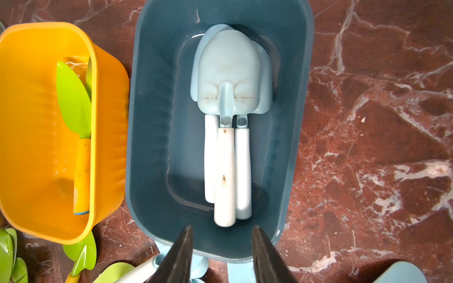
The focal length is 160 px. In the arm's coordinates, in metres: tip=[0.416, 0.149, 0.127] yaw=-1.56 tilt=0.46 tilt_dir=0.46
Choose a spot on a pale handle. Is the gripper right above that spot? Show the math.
Pale handle: pixel (225, 190)
Where the gripper would land: (240, 183)
Error right in the picture ≈ -0.014 m
Error up in the picture ≈ -0.003 m
Picture right, in the arm's axes = (cos(yaw), sin(yaw)) = (cos(-1.56), sin(-1.56)) = (0.011, -1.000)
Picture up, in the arm's axes = (-sin(yaw), cos(yaw)) = (1.000, 0.011)
Move = error right × picture right + error up × picture up = -0.014 × (0.011, -1.000) + (-0.003) × (1.000, 0.011) = (-0.003, 0.014) m
Goal = tip + move = (0.416, 0.149) + (-0.003, 0.014) = (0.413, 0.163) m
Length of the move = √((-0.003)² + 0.014²) = 0.014 m
Lined up (within 0.02 m)? 0.014 < 0.02, so yes
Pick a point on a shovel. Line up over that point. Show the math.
Shovel: pixel (81, 251)
Where the gripper would land: (240, 183)
Error right in the picture ≈ -0.268 m
Error up in the picture ≈ -0.134 m
Picture right, in the arm's axes = (cos(yaw), sin(yaw)) = (cos(-1.56), sin(-1.56)) = (0.011, -1.000)
Picture up, in the arm's axes = (-sin(yaw), cos(yaw)) = (1.000, 0.011)
Move = error right × picture right + error up × picture up = -0.268 × (0.011, -1.000) + (-0.134) × (1.000, 0.011) = (-0.137, 0.267) m
Goal = tip + move = (0.416, 0.149) + (-0.137, 0.267) = (0.279, 0.416) m
Length of the move = √((-0.137)² + 0.267²) = 0.300 m
Lined up already (within 0.02 m)? 0.300 ≥ 0.02, so no
